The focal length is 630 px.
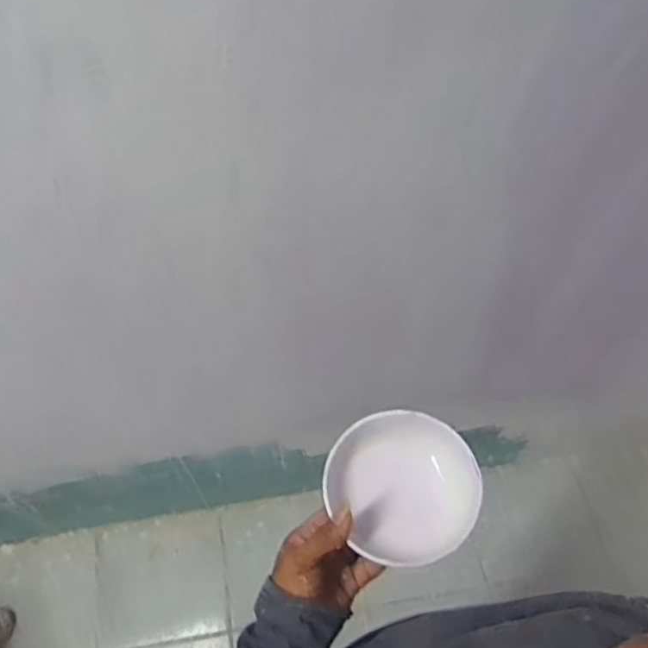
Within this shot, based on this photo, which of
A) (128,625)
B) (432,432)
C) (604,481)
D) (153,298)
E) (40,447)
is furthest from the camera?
(604,481)

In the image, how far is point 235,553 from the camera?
4.982ft

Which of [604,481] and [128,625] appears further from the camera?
[604,481]

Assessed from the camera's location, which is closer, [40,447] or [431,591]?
[40,447]

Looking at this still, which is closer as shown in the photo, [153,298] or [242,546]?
[153,298]

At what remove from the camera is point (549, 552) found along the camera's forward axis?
1.620 meters

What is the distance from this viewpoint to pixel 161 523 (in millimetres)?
1534

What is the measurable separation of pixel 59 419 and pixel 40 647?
64.9 centimetres

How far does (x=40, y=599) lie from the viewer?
148.2cm

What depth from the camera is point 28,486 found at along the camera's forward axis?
4.086 ft

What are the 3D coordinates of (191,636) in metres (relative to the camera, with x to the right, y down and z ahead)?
(-0.307, 0.725, 1.448)

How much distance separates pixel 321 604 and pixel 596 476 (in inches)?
49.88

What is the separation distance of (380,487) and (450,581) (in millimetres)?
1092

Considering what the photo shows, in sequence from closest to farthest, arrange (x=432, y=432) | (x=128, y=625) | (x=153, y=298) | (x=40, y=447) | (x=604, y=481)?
(x=432, y=432)
(x=153, y=298)
(x=40, y=447)
(x=128, y=625)
(x=604, y=481)

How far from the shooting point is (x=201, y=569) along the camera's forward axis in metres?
1.503

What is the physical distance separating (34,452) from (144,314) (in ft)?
1.306

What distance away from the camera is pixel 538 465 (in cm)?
164.6

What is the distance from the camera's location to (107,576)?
1514mm

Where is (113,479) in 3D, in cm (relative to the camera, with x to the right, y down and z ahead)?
(-43.1, 31.8, 127.6)

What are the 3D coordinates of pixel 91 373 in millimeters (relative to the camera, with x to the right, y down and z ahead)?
(-422, 90, 1133)

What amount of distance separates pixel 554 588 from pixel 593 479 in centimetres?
28.9

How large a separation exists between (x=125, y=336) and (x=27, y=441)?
1.053 feet

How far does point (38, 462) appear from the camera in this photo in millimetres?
1228
